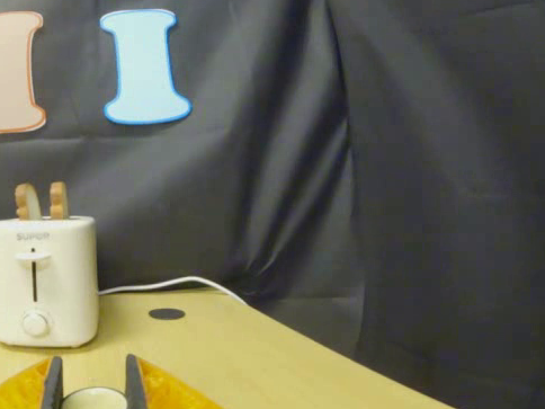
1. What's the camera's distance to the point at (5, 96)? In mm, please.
562 mm
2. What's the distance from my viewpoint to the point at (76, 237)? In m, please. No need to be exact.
0.38 m
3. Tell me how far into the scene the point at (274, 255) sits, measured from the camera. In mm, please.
784 mm
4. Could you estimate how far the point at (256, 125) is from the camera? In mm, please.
764 mm
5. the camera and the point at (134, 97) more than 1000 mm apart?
no
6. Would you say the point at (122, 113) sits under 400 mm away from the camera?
no
